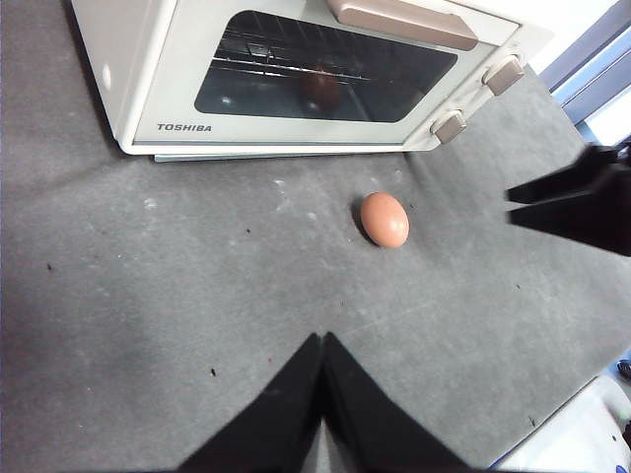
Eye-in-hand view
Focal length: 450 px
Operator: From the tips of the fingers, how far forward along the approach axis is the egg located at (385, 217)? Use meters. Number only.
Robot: 0.312
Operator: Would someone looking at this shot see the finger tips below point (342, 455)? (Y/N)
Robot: N.
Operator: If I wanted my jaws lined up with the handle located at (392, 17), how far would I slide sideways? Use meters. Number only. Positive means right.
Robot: +0.041
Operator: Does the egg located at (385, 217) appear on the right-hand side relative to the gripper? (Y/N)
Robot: Y.
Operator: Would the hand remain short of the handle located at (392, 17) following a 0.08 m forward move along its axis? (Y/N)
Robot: Y.
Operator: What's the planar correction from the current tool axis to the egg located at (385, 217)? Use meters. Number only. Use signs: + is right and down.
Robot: [+0.060, +0.064]
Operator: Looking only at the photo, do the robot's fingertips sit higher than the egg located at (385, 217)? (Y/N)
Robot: N.
